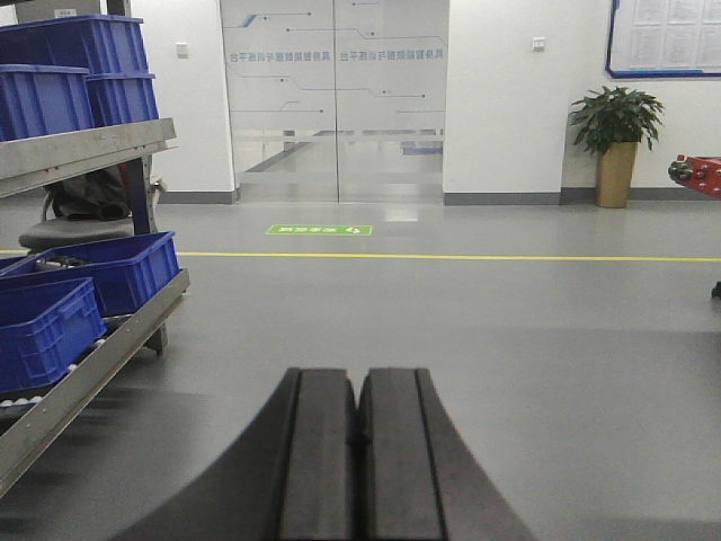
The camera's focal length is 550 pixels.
lens-to-spot at (202,357) distance	2.10m
estimated 3D distance, the spot at (579,233) to the spot at (593,249)	0.36m
closest to lens, the shelf rack located at (91,145) or the spot at (232,397)	The shelf rack located at (91,145)
